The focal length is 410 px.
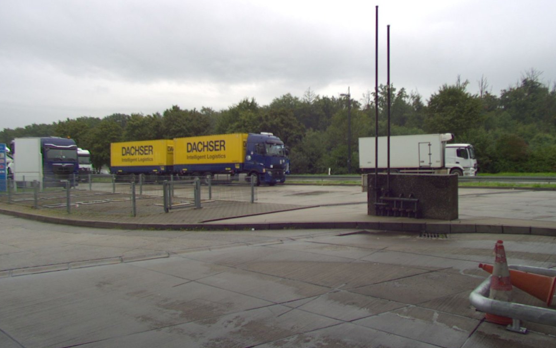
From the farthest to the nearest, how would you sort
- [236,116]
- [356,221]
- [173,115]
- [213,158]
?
[173,115] → [236,116] → [213,158] → [356,221]

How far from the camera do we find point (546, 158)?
1529 inches

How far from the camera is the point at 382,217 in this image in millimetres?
10333

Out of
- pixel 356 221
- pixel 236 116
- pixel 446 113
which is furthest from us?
pixel 236 116

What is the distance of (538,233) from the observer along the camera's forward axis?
828 centimetres

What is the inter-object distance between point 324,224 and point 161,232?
380cm

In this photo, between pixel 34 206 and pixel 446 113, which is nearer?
pixel 34 206

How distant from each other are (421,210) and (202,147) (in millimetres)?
26229

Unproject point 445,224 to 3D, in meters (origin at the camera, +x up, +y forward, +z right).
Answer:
(-1.08, 9.01, 3.66)

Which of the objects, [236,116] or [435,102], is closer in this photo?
[435,102]

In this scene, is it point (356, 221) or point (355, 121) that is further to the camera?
point (355, 121)

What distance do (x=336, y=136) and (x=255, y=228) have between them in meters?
42.1

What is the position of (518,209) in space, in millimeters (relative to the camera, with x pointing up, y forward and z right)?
(-1138, 13490, 7934)

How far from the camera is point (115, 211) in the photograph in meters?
12.1

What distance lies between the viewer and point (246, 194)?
14.9 m

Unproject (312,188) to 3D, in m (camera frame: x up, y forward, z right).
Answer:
(-0.98, 28.15, 2.36)

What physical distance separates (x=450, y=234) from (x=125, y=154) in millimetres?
35814

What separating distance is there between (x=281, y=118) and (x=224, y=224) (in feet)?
146

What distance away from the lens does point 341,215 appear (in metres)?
11.0

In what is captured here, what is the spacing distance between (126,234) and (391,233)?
6.07 meters

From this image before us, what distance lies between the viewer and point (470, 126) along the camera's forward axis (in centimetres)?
4262

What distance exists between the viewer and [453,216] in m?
9.45

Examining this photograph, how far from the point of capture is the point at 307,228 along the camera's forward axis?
9.54 m
